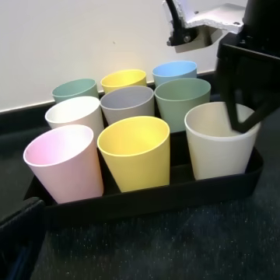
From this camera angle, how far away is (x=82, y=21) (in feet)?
1.356

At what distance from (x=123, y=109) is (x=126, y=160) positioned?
96 mm

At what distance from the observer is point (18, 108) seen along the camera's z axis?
1.629 feet

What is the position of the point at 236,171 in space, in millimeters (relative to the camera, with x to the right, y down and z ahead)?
(102, 33, 260)

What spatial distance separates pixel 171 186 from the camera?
25.5cm

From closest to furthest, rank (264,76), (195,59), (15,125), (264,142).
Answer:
(264,76)
(264,142)
(195,59)
(15,125)

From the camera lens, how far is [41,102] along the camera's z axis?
493 millimetres

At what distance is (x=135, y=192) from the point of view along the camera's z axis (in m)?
0.258

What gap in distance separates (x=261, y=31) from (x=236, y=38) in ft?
0.062

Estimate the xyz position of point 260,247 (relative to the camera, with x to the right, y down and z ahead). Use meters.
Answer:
(0.111, 0.099, 0.224)

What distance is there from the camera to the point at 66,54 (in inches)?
17.21

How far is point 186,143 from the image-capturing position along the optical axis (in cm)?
31.9

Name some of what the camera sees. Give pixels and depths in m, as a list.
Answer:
- black tray (142, 197): 0.263 m
- white cup (221, 148): 0.238 m
- white wall (26, 47): 0.439 m

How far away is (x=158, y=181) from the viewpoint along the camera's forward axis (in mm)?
265

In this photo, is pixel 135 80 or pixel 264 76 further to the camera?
pixel 135 80

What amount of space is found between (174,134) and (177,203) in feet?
0.297

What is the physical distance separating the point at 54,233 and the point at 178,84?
24.6cm

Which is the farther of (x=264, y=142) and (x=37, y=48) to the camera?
(x=37, y=48)
